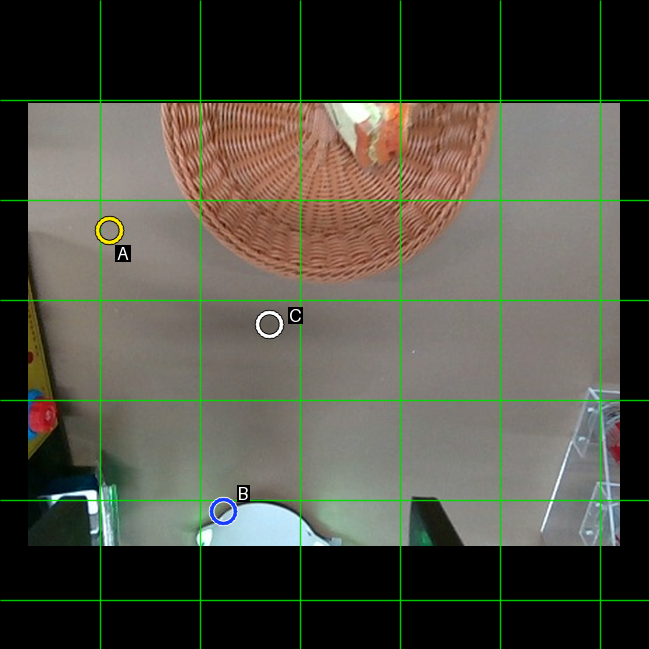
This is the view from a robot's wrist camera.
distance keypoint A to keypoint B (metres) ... 0.410
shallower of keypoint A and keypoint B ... keypoint A
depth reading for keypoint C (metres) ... 0.628
